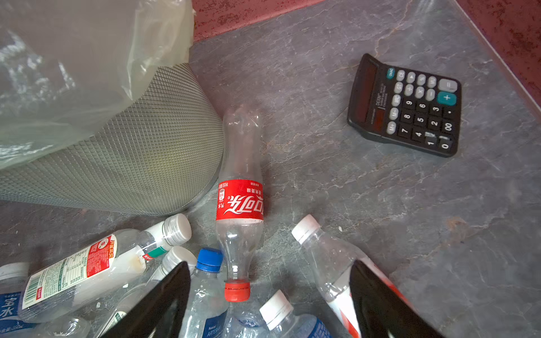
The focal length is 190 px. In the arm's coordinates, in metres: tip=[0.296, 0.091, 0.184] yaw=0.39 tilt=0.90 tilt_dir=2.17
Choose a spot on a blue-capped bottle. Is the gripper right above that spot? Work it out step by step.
Blue-capped bottle: at (203, 322)
Where the gripper would land: (298, 259)
Offset right in the picture ≈ -0.097 m
Offset up in the picture ≈ -0.055 m
Picture right, in the arm's axes = (cos(yaw), sin(yaw)) = (cos(0.39), sin(0.39)) = (0.925, 0.380)
Picture up, in the arm's axes = (-sin(yaw), cos(yaw)) = (-0.380, 0.925)
Move = offset right × picture right + offset up × picture up = -0.097 × (0.925, 0.380) + (-0.055) × (-0.380, 0.925) = (-0.069, -0.088) m
Goal = tip + move = (0.296, 0.091) + (-0.069, -0.088) = (0.227, 0.003) m
Distance to move = √((-0.069)² + (-0.088)²) = 0.112 m
Lined up (within 0.02 m)? 0.112 ≥ 0.02, so no
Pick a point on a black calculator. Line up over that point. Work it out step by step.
Black calculator: at (404, 103)
Where the gripper would land: (298, 259)
Offset right in the picture ≈ 0.163 m
Offset up in the picture ≈ 0.186 m
Picture right, in the arm's axes = (cos(yaw), sin(yaw)) = (cos(0.39), sin(0.39)) = (0.925, 0.380)
Picture up, in the arm's axes = (-sin(yaw), cos(yaw)) = (-0.380, 0.925)
Move = offset right × picture right + offset up × picture up = 0.163 × (0.925, 0.380) + 0.186 × (-0.380, 0.925) = (0.080, 0.234) m
Goal = tip + move = (0.296, 0.091) + (0.080, 0.234) = (0.376, 0.325) m
Distance to move = √(0.080² + 0.234²) = 0.247 m
Lined up already (within 0.02 m)? 0.247 ≥ 0.02, so no
